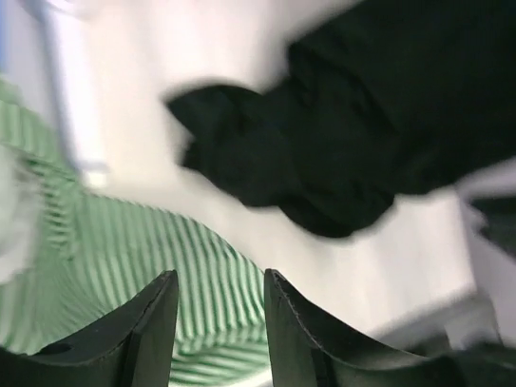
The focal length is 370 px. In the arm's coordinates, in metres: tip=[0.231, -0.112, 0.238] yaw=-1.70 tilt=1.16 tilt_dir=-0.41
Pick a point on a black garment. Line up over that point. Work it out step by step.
Black garment: pixel (394, 104)
Spot straight below the gripper: (92, 292)
Offset right in the image ≈ 0.334 m
Offset up in the image ≈ 0.236 m
Image right, in the arm's axes = (cos(yaw), sin(yaw)) = (cos(-1.70), sin(-1.70)) = (-0.129, -0.992)
Image up, in the arm's axes = (-sin(yaw), cos(yaw)) = (0.992, -0.129)
Move = offset right · image right + offset up · image up = 0.334 · (-0.129, -0.992) + 0.236 · (0.992, -0.129) = (0.191, -0.362) m
Target = tip + move = (0.231, -0.112) + (0.191, -0.362) = (0.422, -0.474) m
Length of the move = √(0.191² + (-0.362)²) = 0.409 m
Lined up already (within 0.02 m)? 0.409 ≥ 0.02, so no
